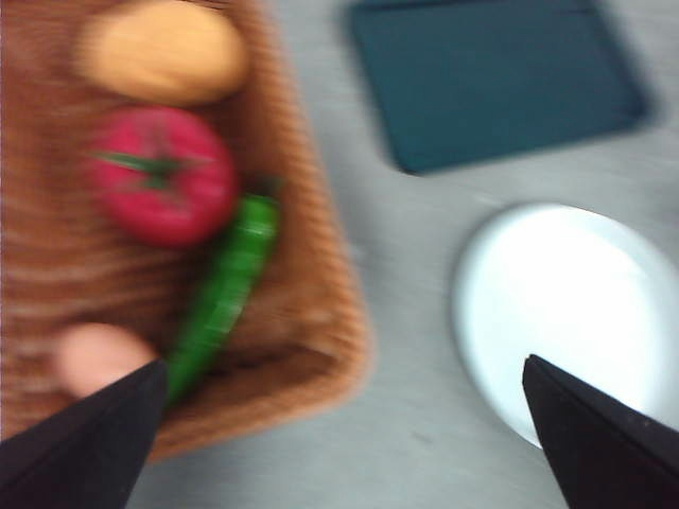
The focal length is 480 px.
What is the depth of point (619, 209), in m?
0.411
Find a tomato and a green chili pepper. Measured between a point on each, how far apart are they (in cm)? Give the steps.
Tomato: at (163, 176), depth ≈ 27.4 cm
Green chili pepper: at (222, 291), depth ≈ 29.7 cm
Offset across the image ≈ 7.2 cm
Depth offset = 29.7 − 27.4 = 2.3 cm
Total distance = √(offset across the image² + depth offset²) = √(7.2² + 2.3²) = 7.6 cm
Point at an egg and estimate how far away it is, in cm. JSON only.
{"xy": [99, 358], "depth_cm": 26.5}
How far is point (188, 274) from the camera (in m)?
0.324
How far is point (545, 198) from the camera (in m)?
0.402
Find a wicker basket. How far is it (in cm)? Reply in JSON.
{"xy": [317, 319], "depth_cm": 30.2}
